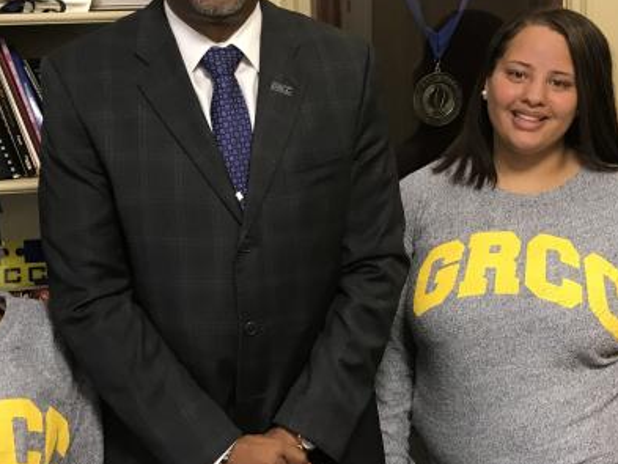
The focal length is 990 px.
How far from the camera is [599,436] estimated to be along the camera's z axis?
1.47 metres

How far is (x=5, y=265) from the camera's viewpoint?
217 centimetres

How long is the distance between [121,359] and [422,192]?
57 centimetres

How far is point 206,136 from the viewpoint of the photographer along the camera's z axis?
4.57ft

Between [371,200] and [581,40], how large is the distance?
0.42m

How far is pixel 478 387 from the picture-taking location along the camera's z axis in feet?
4.93

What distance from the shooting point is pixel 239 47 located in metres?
1.45

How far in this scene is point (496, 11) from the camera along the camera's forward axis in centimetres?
205

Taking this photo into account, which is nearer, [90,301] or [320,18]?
[90,301]

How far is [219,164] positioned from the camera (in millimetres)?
1386

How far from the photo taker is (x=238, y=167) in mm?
1414

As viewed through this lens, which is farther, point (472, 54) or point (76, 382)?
point (472, 54)

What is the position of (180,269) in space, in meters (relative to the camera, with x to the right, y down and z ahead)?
(-0.18, 0.05, 1.40)

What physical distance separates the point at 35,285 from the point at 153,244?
2.80ft

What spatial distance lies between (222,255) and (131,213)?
0.14m

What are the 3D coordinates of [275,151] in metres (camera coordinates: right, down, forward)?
(-0.05, -0.11, 1.40)

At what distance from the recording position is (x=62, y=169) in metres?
1.40

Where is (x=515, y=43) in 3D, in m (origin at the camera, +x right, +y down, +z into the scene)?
(0.33, -0.30, 1.57)

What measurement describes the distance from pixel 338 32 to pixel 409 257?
0.38m

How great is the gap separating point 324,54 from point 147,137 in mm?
292

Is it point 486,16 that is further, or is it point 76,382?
point 486,16
